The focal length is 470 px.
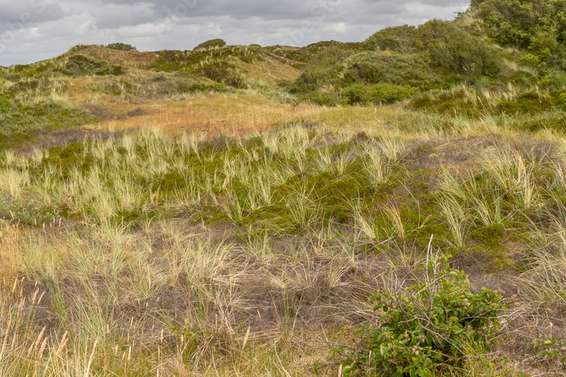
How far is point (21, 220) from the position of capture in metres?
6.91

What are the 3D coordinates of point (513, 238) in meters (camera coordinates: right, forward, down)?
(2.36, 5.01, 0.50)

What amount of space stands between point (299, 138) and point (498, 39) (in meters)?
14.3

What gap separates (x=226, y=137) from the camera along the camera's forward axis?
11749 mm

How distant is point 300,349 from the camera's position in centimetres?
351

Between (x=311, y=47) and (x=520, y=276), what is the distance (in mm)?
58689

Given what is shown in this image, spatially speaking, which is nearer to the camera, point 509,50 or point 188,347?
point 188,347

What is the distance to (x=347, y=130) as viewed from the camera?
10451mm

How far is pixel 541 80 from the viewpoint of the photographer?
15404 millimetres

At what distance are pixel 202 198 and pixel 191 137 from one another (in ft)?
16.6

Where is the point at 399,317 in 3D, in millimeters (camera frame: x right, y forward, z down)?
(760, 3197, 844)

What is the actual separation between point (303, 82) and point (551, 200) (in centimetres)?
2357

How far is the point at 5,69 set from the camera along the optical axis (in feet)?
124

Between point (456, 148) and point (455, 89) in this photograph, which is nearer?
point (456, 148)

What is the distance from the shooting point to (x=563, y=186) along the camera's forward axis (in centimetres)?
553

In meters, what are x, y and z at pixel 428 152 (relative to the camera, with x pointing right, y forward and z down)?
(2.35, 7.71, -0.60)

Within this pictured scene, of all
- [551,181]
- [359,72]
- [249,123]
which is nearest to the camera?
[551,181]

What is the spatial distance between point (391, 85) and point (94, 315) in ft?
55.9

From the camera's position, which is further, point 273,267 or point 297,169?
point 297,169

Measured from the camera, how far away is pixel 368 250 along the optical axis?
5.15 metres

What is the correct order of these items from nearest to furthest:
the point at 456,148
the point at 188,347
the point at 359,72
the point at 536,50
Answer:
the point at 188,347 → the point at 456,148 → the point at 536,50 → the point at 359,72

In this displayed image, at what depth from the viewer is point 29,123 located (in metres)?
15.8

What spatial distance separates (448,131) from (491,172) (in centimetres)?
404
